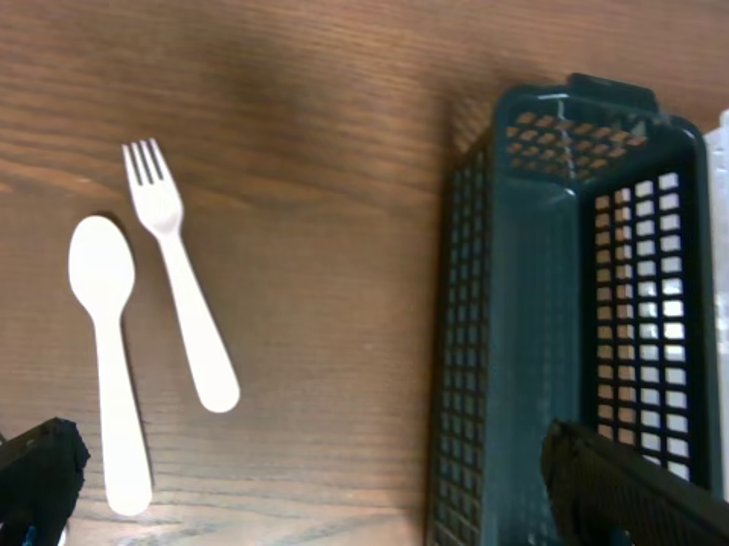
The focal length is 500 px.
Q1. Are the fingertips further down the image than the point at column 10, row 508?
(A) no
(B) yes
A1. (A) no

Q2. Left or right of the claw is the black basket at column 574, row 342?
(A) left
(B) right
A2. (B) right

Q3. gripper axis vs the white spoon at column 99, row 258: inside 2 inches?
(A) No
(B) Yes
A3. (A) No

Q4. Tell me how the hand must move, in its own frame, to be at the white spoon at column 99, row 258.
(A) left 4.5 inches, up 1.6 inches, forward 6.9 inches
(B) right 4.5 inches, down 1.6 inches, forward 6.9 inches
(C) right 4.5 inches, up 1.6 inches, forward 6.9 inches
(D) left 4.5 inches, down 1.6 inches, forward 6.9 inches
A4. (D) left 4.5 inches, down 1.6 inches, forward 6.9 inches

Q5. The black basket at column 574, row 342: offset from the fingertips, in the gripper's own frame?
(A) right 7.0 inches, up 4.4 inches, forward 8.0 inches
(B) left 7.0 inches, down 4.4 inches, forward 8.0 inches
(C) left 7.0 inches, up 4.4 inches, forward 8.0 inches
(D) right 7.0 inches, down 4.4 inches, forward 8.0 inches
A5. (D) right 7.0 inches, down 4.4 inches, forward 8.0 inches

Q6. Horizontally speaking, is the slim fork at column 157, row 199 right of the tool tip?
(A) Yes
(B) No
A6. (B) No

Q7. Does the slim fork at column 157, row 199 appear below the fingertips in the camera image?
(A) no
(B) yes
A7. (A) no

